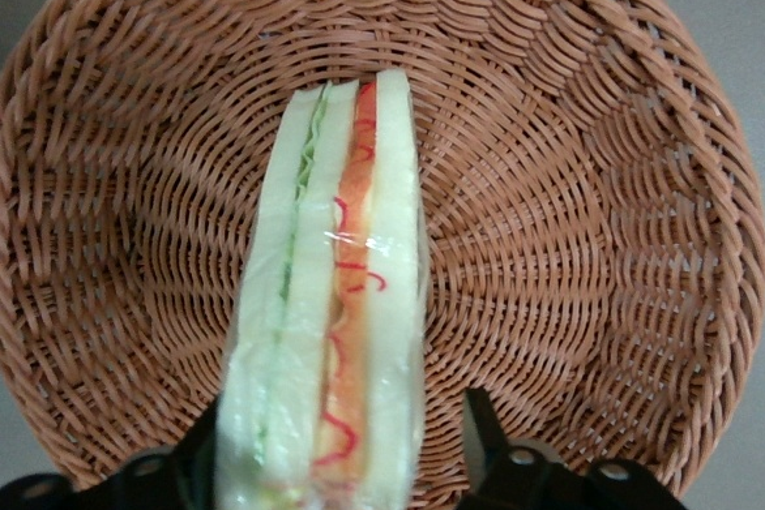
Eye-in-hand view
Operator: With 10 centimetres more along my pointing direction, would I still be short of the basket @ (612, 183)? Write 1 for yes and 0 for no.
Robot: 0
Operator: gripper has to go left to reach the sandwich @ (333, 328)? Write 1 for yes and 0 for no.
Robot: 1
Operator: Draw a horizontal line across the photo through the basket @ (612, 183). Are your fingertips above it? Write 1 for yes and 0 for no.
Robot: 0
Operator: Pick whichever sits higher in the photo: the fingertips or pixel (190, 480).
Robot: the fingertips
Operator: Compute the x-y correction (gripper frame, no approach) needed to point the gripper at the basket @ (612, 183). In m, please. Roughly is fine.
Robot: 0.09 right / 0.07 up
